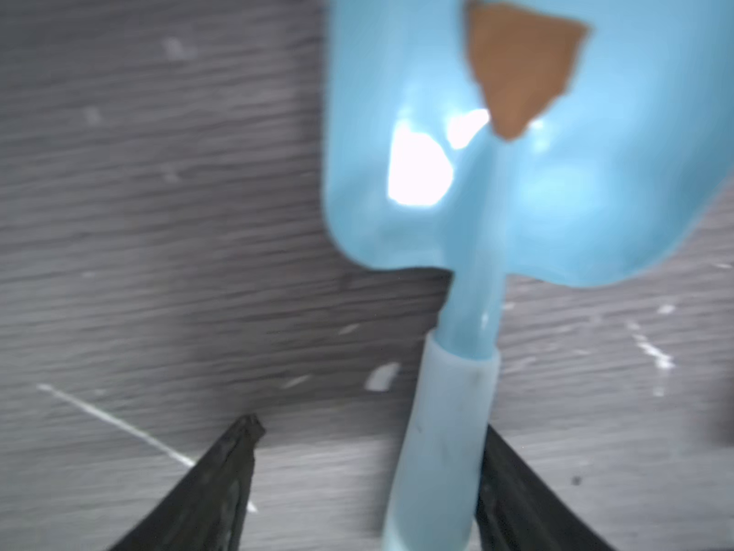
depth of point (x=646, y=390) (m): 0.098
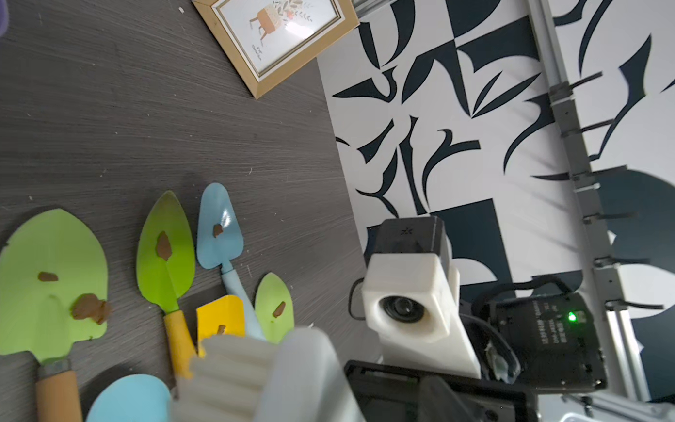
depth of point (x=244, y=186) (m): 0.446
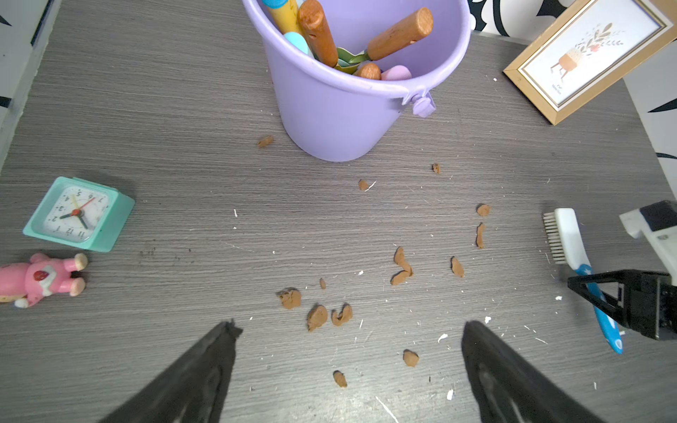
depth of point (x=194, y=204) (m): 0.290
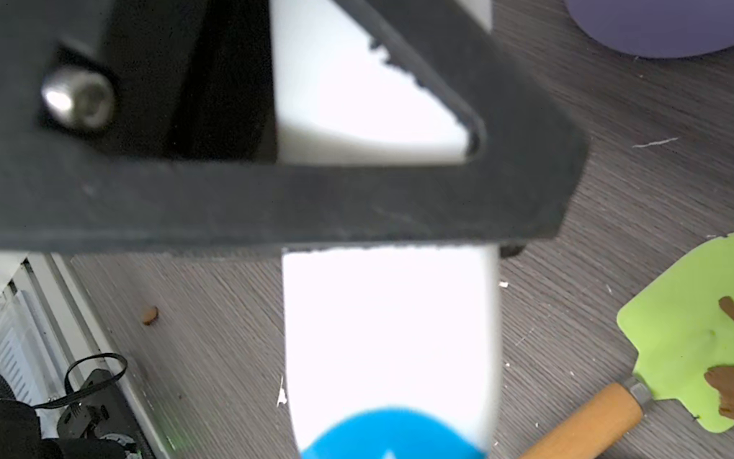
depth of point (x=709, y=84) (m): 0.269
